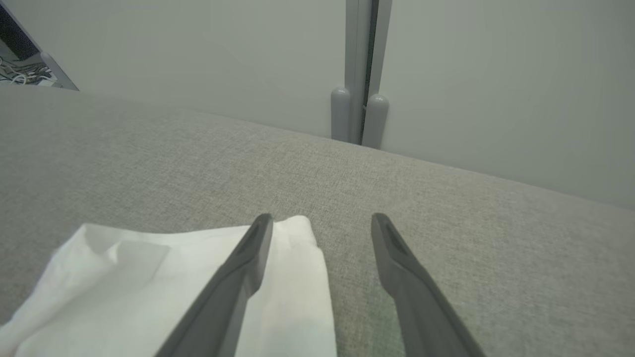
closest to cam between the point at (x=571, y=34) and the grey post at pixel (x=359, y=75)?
The point at (x=571, y=34) sits closer.
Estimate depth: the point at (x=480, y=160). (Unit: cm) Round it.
Estimated at 46 cm.
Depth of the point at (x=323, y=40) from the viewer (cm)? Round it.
Close to 41 cm.
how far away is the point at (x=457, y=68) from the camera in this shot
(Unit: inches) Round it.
Depth: 14 in.
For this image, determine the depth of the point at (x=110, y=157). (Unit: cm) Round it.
That's 19 cm.
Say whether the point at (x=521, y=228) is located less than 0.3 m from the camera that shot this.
yes
